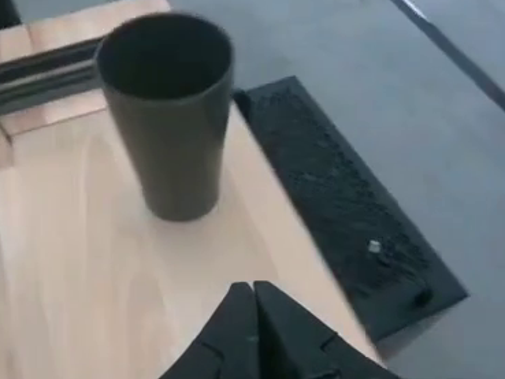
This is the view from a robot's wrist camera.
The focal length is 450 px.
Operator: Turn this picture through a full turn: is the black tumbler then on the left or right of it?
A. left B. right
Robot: A
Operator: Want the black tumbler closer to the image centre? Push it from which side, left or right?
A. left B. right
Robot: A
